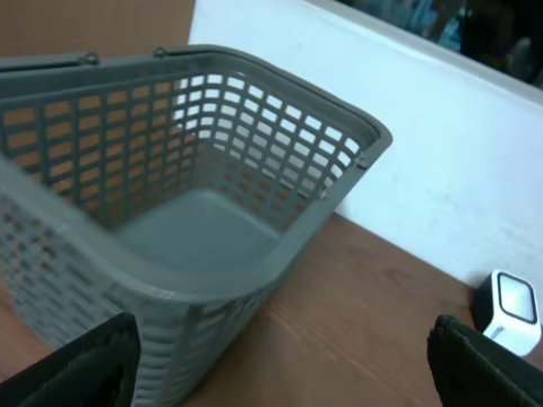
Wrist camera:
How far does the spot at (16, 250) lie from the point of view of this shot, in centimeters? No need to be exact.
That's 32 cm.
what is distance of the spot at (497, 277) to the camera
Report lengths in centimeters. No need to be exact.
I'd say 65 cm.
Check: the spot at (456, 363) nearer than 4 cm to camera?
no
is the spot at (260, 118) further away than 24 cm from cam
yes
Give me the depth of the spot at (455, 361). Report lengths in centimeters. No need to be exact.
Roughly 8 cm from the viewpoint.
